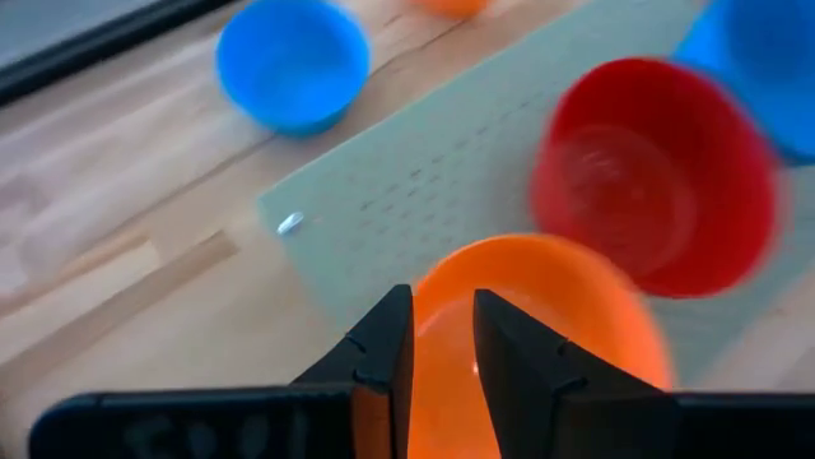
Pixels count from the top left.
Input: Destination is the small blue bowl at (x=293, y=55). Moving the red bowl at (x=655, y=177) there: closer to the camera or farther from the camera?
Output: Farther
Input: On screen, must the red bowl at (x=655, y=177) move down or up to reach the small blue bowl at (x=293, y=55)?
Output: Up
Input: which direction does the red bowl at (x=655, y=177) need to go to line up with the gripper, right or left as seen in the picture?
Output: Left
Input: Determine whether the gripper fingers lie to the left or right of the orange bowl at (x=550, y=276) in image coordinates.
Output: Left
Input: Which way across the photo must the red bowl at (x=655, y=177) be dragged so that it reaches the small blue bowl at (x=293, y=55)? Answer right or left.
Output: Left
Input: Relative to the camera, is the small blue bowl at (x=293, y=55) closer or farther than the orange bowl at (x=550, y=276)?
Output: Farther
